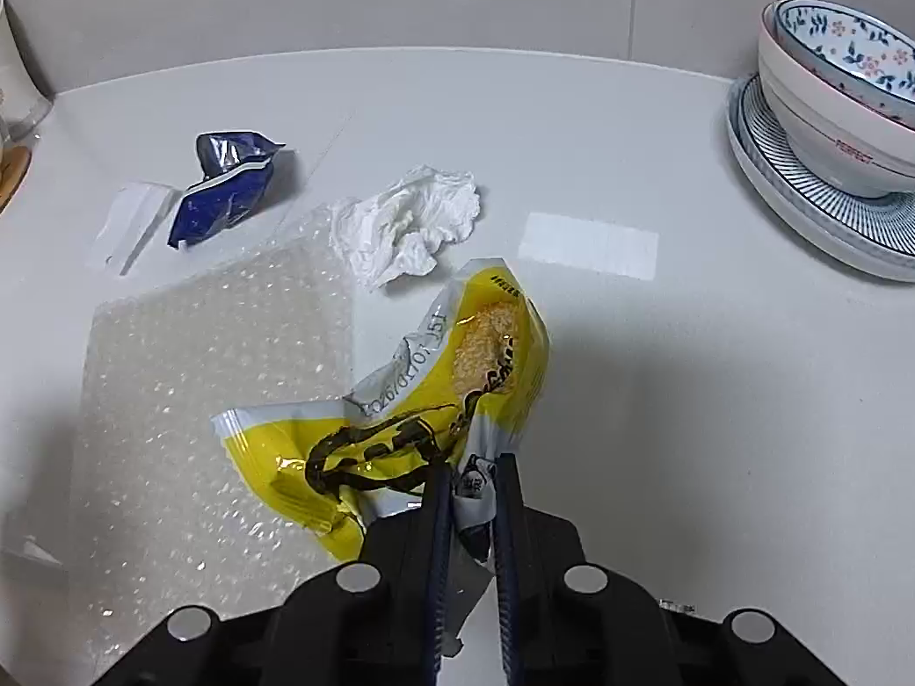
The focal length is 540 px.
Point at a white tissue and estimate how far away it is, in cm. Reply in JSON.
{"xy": [386, 234], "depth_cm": 27.4}
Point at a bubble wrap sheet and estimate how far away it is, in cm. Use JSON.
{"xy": [171, 528], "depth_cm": 22.7}
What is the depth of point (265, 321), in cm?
28.0
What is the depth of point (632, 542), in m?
0.206
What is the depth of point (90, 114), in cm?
46.7
